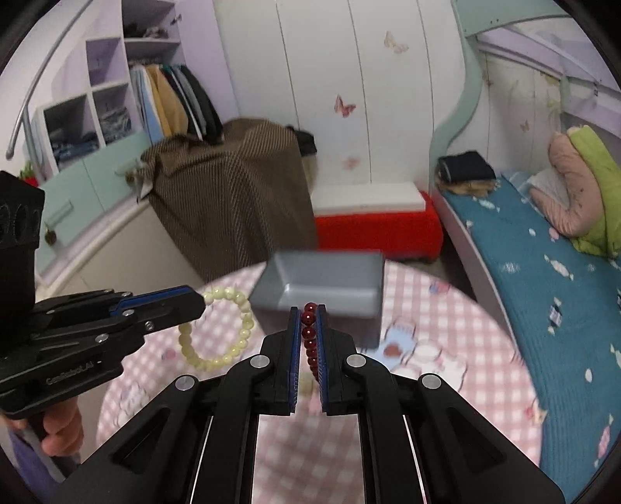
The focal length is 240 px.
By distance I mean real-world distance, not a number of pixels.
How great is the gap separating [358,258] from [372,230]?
997 millimetres

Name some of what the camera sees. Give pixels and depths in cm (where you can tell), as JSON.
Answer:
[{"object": "pale green bead bracelet", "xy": [217, 330]}, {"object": "grey box", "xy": [322, 287], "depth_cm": 34.1}]

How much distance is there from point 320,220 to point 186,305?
116.1 cm

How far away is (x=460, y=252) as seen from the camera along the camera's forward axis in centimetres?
94.4

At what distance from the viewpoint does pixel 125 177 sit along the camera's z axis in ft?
2.48

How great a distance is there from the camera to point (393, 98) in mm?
1077

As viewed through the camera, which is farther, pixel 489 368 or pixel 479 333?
pixel 479 333

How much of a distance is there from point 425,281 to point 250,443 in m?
0.33

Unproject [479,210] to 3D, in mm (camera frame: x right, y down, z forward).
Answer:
(834, -228, 923)

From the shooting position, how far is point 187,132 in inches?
39.49

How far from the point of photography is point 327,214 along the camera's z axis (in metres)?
1.28

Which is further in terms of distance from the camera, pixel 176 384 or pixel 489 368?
pixel 489 368

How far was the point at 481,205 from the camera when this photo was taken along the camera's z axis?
0.95 m

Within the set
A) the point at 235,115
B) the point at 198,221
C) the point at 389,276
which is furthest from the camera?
the point at 235,115

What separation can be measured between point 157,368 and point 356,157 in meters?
1.43

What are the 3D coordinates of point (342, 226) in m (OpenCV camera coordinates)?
(0.194, -0.164, 1.252)

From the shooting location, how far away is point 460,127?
3.443 ft

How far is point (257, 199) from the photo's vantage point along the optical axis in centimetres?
76.5
